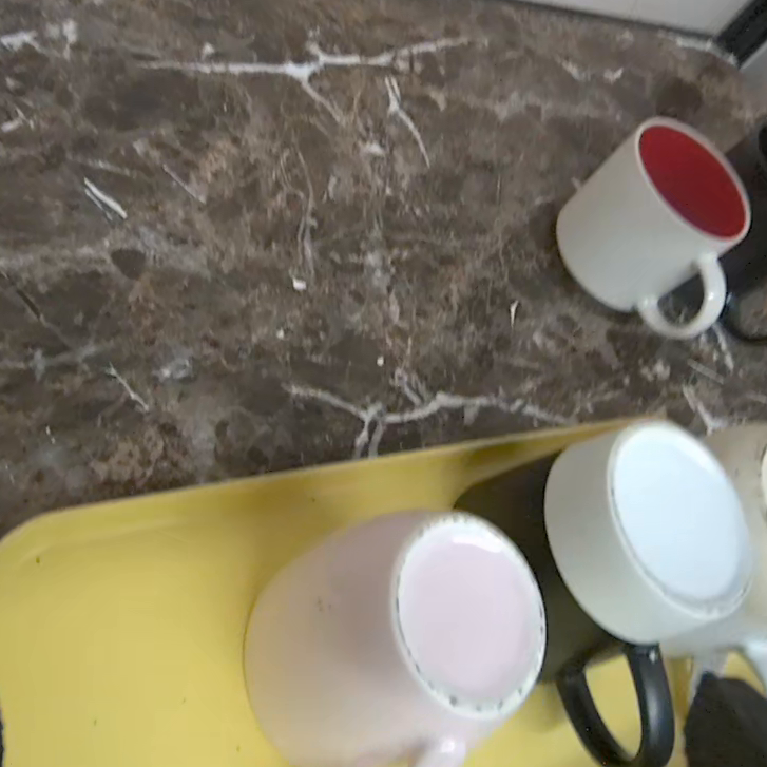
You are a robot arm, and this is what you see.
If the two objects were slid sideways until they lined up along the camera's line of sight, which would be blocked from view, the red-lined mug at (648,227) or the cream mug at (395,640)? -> the red-lined mug
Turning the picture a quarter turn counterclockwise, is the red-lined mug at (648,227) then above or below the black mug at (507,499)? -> above
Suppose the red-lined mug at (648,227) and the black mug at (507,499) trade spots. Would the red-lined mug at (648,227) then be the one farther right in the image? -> no
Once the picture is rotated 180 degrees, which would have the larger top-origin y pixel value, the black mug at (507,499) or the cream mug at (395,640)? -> the black mug
